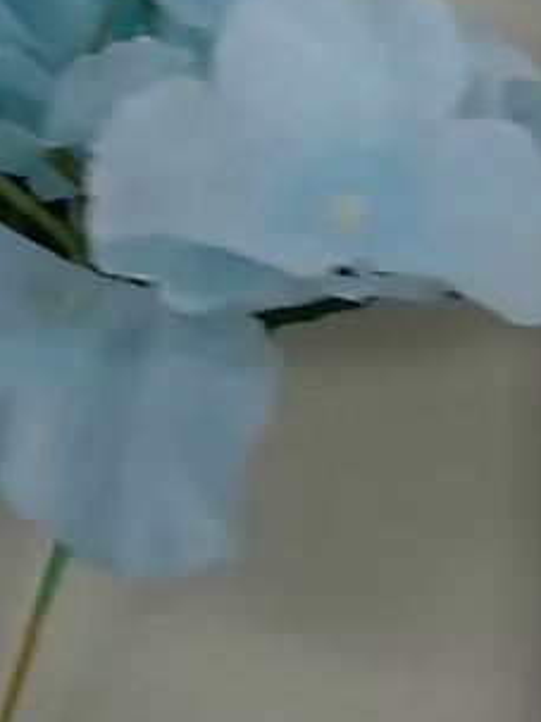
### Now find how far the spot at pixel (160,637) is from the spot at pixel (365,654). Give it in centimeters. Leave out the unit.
4.9

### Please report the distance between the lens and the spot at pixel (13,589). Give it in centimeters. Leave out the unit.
22.6

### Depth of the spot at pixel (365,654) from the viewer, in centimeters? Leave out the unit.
22.7

